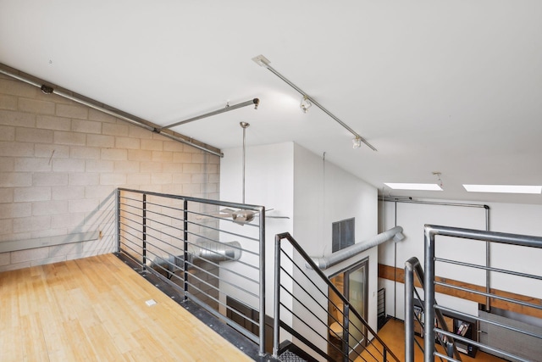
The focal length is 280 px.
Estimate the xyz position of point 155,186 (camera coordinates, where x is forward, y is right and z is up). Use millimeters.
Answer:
(4875, -2029, -89)

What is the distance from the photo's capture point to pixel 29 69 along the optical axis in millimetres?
3586

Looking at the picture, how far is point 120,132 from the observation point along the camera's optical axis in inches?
177

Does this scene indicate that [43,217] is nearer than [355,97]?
No

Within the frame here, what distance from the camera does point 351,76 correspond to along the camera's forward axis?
2.45m

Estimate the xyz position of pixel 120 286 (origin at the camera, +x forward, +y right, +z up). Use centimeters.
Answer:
(317, -172, -120)

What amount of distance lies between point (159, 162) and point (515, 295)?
7898mm

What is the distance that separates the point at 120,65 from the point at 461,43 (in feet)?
10.3

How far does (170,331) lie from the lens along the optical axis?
2312mm

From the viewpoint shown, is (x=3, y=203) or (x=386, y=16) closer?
(x=386, y=16)

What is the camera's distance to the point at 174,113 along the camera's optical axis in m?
4.15

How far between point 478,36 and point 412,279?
5.47ft

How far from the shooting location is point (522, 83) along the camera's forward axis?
218 centimetres

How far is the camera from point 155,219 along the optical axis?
195 inches

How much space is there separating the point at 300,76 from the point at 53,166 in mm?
3675

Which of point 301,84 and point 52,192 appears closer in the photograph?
point 301,84

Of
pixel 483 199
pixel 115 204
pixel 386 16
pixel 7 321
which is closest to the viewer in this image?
pixel 386 16

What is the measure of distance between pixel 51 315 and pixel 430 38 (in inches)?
153

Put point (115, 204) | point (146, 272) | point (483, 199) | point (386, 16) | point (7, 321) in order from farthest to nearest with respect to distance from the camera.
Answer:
point (483, 199) > point (115, 204) > point (146, 272) > point (7, 321) > point (386, 16)

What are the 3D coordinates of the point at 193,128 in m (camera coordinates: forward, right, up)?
(4.70, -1.31, 0.89)

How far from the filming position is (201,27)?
214 centimetres

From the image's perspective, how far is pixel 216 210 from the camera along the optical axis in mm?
6074

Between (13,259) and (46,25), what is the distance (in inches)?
121
